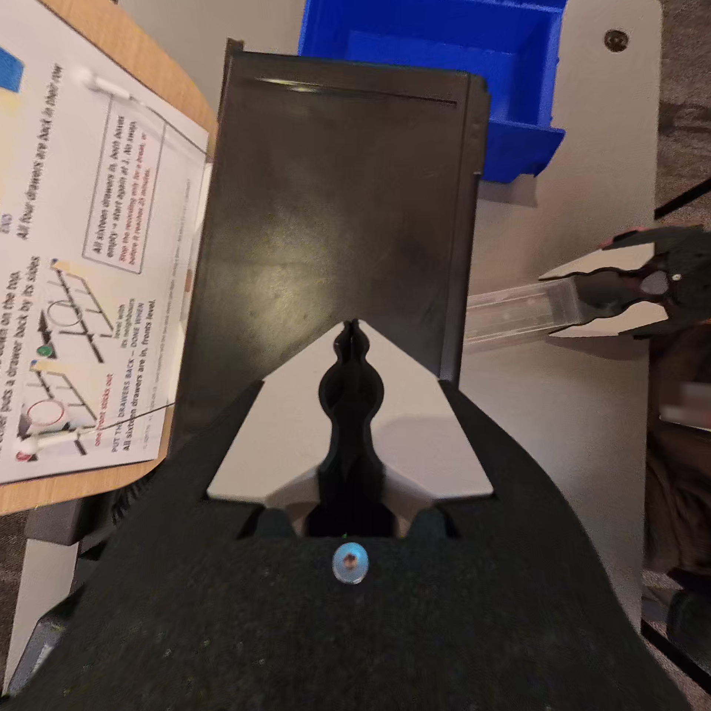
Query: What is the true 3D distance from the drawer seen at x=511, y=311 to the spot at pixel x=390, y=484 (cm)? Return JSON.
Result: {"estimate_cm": 38.1}
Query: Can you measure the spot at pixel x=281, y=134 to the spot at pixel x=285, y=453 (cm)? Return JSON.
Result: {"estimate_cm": 19.0}
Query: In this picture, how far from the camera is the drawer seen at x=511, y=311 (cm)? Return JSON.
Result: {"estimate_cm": 38.6}
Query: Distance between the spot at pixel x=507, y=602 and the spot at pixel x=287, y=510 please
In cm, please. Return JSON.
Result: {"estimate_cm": 4.3}
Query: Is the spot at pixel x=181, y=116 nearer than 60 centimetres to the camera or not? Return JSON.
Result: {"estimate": true}
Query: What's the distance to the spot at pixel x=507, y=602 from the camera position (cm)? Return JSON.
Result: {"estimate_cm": 4.5}
